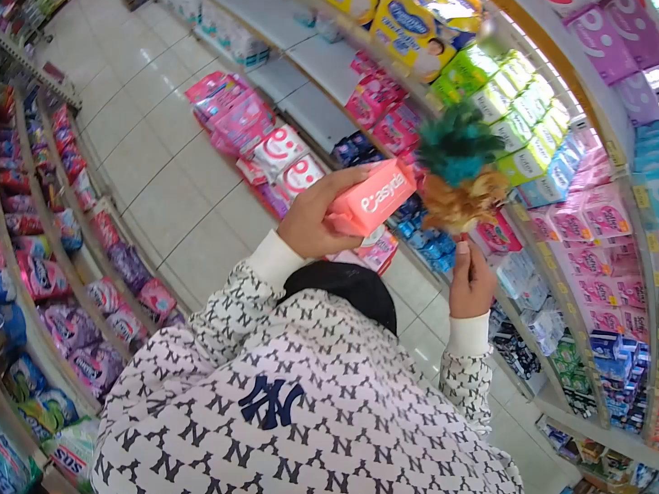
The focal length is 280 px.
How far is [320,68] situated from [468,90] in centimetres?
62.2

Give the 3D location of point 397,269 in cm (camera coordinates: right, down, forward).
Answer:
(32.7, 10.9, 132.0)

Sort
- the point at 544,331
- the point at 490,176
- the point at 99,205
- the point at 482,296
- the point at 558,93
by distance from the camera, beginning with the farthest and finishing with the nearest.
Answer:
the point at 99,205
the point at 544,331
the point at 558,93
the point at 482,296
the point at 490,176

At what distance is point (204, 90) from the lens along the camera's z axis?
34.24 inches

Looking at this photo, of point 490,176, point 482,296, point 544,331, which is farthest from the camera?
point 544,331

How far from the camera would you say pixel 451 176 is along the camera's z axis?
29.2 centimetres

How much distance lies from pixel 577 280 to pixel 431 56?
0.777 meters

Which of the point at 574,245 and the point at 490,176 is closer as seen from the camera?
the point at 490,176

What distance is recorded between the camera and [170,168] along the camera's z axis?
118.4cm

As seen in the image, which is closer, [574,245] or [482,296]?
[482,296]

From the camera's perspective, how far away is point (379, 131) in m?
0.837

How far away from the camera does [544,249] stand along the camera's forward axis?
57.4 centimetres

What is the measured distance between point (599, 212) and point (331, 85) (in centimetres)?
94.6

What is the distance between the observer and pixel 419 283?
4.414 feet

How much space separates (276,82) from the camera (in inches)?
47.66

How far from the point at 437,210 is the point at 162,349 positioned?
1.205ft

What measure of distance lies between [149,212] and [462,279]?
4.602 feet

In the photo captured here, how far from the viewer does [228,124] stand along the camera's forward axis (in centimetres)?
90.0

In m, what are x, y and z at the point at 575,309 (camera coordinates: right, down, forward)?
(0.763, 0.203, 0.601)

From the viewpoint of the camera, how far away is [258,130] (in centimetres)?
93.6

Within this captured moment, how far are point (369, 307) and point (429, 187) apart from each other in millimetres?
248

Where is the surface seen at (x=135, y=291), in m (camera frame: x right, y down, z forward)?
(-0.783, 0.177, 0.910)

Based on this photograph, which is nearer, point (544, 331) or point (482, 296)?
point (482, 296)
